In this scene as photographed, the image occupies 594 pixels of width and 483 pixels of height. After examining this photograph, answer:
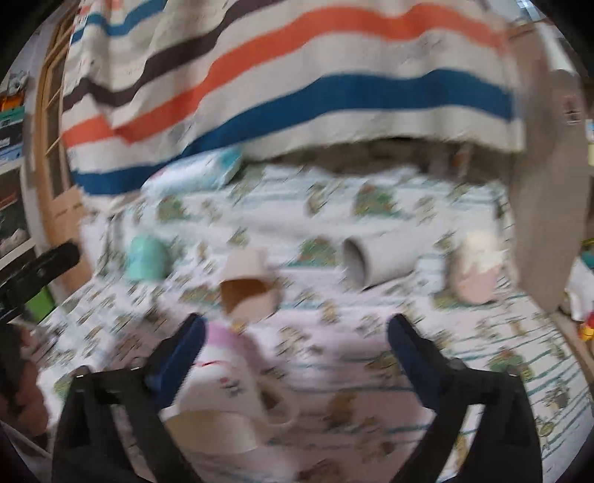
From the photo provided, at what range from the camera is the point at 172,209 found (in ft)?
1.365

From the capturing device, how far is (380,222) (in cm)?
37.9

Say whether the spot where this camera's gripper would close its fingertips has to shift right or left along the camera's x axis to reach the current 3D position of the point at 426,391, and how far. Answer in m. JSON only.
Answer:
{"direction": "right", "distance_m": 0.048}

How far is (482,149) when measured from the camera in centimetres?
34.4

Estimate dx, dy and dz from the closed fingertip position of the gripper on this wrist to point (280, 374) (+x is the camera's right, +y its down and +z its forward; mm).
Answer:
(-19, 92, 83)

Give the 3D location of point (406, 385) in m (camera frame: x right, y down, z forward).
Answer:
(0.105, 0.130, 0.174)

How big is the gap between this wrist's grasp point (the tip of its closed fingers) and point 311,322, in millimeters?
160

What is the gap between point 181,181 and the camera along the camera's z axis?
0.387 meters

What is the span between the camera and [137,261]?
38.1cm

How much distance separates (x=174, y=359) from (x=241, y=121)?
0.435m

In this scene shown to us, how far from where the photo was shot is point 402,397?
0.164m

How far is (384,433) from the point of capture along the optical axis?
0.137m

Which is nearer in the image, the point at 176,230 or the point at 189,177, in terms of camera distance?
the point at 189,177

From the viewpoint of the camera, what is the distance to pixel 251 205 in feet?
1.293

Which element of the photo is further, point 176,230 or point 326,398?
point 176,230

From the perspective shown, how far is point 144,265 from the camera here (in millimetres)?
386

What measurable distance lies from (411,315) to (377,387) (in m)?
0.126

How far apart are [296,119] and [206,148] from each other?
0.737ft

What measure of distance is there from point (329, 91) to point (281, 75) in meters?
0.108

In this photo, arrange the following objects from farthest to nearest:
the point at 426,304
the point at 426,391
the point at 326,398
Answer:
the point at 426,304, the point at 326,398, the point at 426,391

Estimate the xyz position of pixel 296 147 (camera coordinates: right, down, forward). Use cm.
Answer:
(-0.2, -19.2, 39.4)

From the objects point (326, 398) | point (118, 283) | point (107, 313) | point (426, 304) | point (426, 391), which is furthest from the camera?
point (118, 283)

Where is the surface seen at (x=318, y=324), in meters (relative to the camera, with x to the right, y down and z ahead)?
(0.026, 0.092, 0.273)

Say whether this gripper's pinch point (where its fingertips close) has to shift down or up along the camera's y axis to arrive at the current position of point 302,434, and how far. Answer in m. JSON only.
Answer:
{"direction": "down", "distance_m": 0.118}

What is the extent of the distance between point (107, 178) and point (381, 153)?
0.654 meters

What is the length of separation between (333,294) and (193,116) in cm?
47.7

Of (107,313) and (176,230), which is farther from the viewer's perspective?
(176,230)
